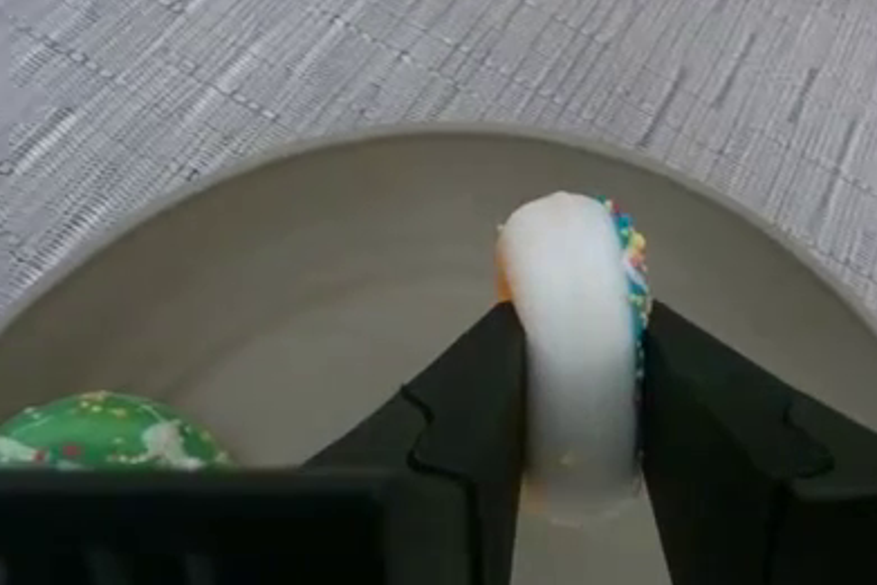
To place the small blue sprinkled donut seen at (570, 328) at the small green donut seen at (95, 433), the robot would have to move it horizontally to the left in the image.
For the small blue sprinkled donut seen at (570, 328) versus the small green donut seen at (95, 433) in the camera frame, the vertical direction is up.
